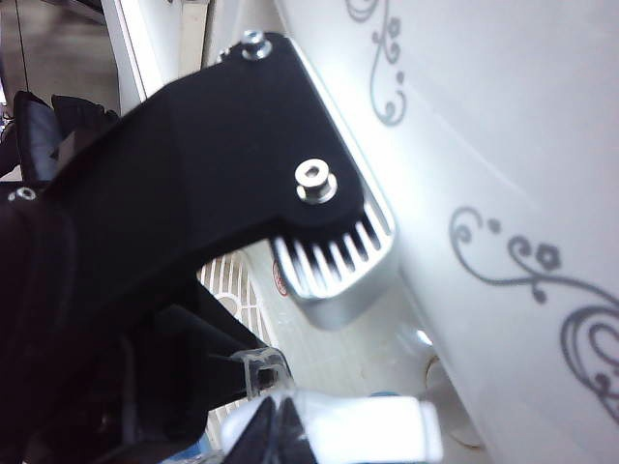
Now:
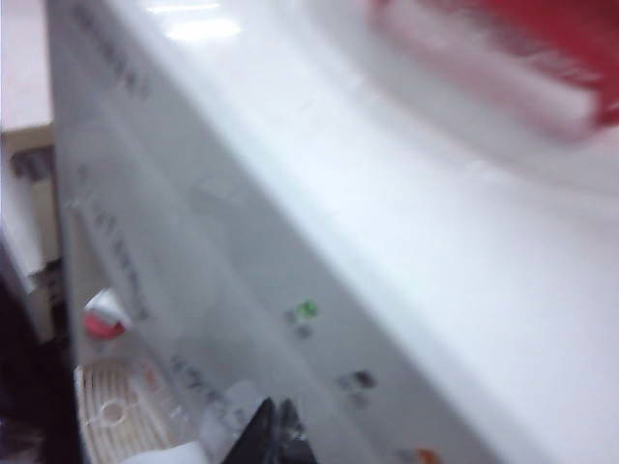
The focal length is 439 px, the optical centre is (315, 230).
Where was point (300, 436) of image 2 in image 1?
on the gripper
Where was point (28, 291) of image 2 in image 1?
hidden
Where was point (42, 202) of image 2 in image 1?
[190, 22]
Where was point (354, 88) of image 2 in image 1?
out of view
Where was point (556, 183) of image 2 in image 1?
out of view
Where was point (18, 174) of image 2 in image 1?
out of view
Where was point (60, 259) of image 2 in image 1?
hidden
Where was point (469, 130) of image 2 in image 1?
out of view
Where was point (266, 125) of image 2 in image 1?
out of view
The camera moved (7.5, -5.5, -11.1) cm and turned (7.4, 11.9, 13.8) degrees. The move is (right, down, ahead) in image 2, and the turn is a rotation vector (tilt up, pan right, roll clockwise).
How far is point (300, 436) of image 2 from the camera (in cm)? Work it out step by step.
In image 1: it moves with the camera, so can't triangulate
Estimated depth ≈ 8.4 cm
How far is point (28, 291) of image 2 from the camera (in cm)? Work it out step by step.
In image 1: hidden, so can't triangulate
Estimated depth ≈ 54.4 cm
